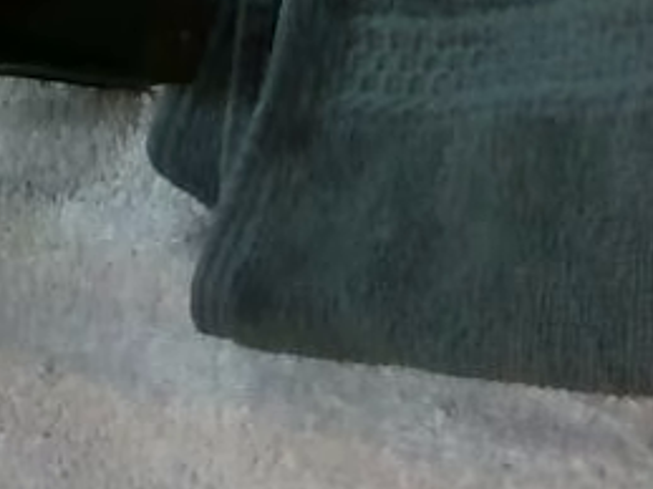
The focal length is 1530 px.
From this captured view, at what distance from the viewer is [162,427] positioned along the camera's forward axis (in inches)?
14.46

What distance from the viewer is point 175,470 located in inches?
14.31

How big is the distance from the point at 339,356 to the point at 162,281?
54mm

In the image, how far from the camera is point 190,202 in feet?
1.22

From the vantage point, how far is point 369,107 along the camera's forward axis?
1.149 ft

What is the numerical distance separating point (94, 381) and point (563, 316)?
12.0 centimetres

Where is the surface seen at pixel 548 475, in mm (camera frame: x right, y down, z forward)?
(46, 47, 326)

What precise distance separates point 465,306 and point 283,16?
0.270 feet

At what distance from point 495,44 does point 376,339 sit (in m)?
0.07

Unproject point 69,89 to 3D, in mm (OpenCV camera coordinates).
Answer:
(-67, -40, 394)

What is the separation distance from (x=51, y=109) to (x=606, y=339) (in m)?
0.16

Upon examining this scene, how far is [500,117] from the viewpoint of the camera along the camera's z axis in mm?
336

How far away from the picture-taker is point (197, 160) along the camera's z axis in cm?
36.8

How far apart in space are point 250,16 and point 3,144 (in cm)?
8.1

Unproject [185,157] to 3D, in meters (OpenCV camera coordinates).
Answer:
(-0.034, -0.021, 0.370)

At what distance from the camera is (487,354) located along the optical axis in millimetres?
329

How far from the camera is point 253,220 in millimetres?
358

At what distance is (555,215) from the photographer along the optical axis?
0.33 m
